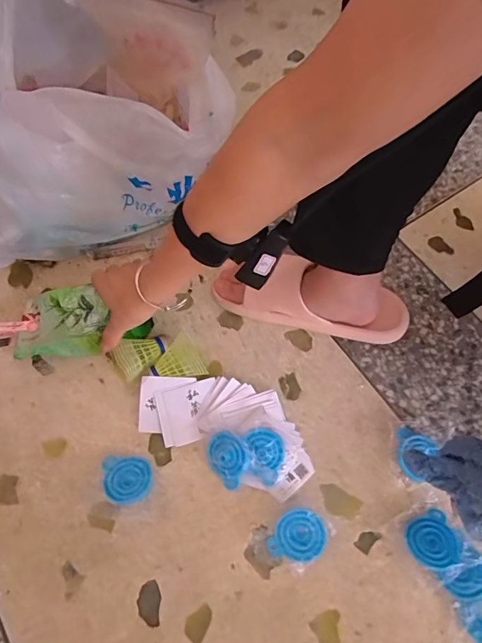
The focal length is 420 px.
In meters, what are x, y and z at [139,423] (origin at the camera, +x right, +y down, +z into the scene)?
(-0.127, 0.127, 0.535)

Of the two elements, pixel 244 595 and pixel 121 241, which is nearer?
pixel 244 595

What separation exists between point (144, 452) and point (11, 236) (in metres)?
0.34

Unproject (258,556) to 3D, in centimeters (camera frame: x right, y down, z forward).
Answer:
(2.0, 26.3, 48.7)

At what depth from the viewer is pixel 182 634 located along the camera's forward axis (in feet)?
1.51

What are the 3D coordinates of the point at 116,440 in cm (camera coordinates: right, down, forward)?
(-15.5, 14.7, 53.5)

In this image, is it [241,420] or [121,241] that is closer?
[241,420]

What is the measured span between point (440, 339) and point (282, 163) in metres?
0.42

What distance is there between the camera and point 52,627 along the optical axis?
1.511 ft

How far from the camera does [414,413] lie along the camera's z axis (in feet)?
1.83

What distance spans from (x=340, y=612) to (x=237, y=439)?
8.35 inches

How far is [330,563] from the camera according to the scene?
1.613ft

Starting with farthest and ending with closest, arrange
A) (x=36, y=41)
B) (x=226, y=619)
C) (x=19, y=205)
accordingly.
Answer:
(x=36, y=41) → (x=19, y=205) → (x=226, y=619)

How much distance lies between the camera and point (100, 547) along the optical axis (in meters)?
0.49

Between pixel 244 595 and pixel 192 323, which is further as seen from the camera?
pixel 192 323

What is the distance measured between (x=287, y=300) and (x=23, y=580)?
1.450 feet

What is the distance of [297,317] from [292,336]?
0.04 m

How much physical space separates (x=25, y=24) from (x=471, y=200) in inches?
29.17

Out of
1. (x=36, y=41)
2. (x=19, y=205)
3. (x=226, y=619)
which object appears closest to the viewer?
(x=226, y=619)

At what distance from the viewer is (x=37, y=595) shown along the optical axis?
0.47 metres

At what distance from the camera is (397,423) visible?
0.55 meters

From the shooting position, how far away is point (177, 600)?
0.47 meters

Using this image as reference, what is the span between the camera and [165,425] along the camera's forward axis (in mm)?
539
